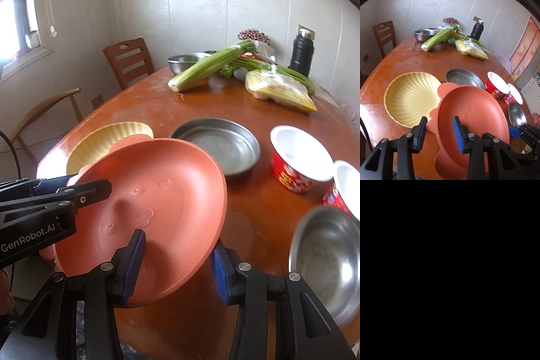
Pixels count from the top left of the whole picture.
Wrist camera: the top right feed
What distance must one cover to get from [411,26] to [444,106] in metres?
1.246

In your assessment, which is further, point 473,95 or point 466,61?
point 466,61

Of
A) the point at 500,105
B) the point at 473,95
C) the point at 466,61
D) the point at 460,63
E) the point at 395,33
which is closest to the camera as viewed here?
the point at 473,95

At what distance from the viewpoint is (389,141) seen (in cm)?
5.6

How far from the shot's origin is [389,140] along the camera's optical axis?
114 millimetres

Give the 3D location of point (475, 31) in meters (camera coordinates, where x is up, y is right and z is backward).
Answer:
(0.576, 0.262, -0.660)

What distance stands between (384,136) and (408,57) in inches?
12.20

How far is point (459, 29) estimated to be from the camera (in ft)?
2.000

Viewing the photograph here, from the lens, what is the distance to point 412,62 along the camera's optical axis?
11.58 inches

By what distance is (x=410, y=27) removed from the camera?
2.743 ft

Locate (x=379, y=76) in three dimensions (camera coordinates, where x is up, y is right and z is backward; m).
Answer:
(0.049, -0.228, -0.204)

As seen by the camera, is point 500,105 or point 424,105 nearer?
point 424,105

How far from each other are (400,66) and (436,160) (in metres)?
0.301

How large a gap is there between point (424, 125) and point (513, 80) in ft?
2.329

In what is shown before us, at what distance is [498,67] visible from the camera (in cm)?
55.6

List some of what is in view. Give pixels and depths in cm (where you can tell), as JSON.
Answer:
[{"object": "steel bowl", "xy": [516, 115]}, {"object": "shallow steel pan", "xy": [464, 78], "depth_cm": 30.5}, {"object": "yellow shell-shaped plate", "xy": [411, 98], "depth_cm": 18.9}, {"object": "yellow bag", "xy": [471, 49], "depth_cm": 44.0}, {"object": "black flask", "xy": [477, 30], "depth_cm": 64.7}, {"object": "round wooden table", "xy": [409, 58], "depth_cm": 30.8}]

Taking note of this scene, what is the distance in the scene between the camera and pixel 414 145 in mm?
61

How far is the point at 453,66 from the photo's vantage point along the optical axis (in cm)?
34.7
